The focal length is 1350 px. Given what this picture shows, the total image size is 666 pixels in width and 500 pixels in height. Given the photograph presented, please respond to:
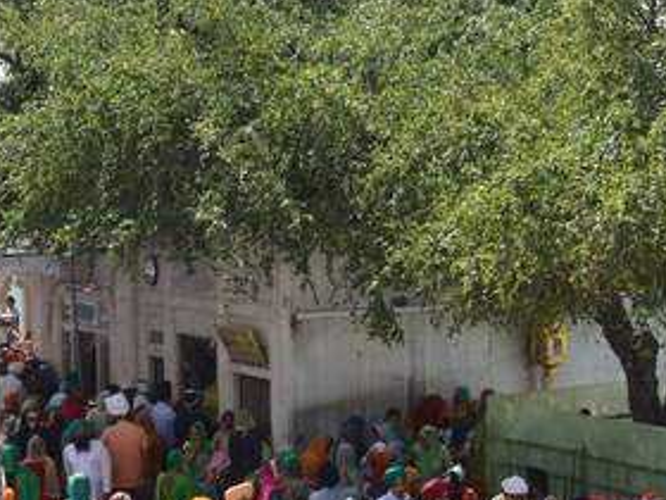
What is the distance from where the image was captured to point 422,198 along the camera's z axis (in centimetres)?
1096

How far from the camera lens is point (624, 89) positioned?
9.82m

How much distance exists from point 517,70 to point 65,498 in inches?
211

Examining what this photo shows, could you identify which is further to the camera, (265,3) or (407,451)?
(265,3)

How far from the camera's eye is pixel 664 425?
11.4 meters

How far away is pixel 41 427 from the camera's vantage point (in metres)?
13.1

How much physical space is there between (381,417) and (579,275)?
5.06 metres

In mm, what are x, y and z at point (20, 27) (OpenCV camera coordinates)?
(-3325, -2381, 14972)

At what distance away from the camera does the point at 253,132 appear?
1205cm

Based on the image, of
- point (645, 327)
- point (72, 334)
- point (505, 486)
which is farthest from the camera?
point (72, 334)

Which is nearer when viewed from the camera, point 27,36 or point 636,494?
point 636,494

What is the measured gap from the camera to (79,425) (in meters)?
11.1

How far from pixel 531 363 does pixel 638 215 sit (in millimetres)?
6097

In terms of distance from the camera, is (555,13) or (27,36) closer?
(555,13)

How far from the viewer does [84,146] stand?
13.1 meters

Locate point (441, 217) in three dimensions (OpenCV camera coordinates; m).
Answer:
(0.83, -0.25, 10.35)

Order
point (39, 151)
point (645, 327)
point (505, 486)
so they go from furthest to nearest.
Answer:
point (39, 151) > point (645, 327) > point (505, 486)

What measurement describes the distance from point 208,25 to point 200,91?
86 cm

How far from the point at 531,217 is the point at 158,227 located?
16.0 feet

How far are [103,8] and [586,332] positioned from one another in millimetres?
6232

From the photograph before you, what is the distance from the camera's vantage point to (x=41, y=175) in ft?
43.5

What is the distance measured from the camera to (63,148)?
13.1 meters

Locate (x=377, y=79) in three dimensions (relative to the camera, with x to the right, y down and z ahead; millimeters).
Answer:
(413, -1578, 12574)
